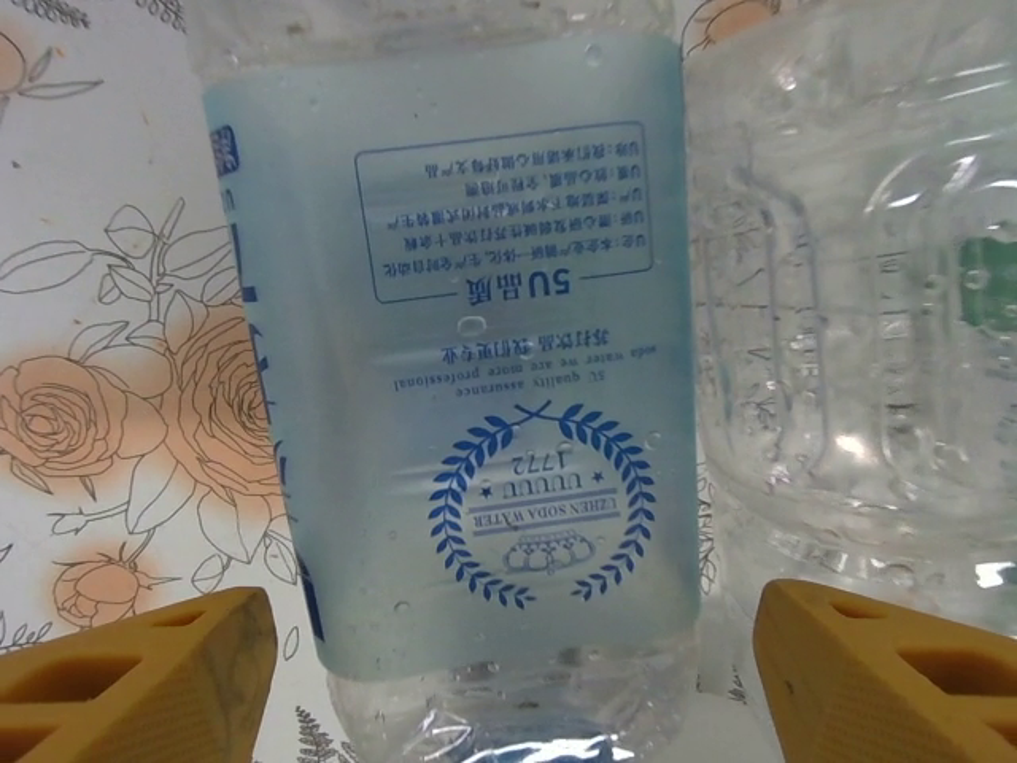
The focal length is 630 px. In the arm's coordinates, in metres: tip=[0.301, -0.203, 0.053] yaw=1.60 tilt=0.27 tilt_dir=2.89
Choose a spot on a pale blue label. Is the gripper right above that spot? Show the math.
Pale blue label: at (477, 398)
Where the gripper would land: (514, 614)
Offset right in the image ≈ -0.004 m
Offset up in the image ≈ 0.036 m
Image right, in the arm's axes = (cos(yaw), sin(yaw)) = (cos(1.60), sin(1.60)) = (-0.029, 1.000)
Image up, in the arm's axes = (-sin(yaw), cos(yaw)) = (-1.000, -0.029)
Move = offset right × image right + offset up × image up = -0.004 × (-0.029, 1.000) + 0.036 × (-1.000, -0.029) = (-0.036, -0.005) m
New position = tip + move = (0.301, -0.203) + (-0.036, -0.005) = (0.265, -0.208) m
Distance to move = √((-0.036)² + (-0.005)²) = 0.036 m
Lined up (within 0.02 m)? 0.036 ≥ 0.02, so no
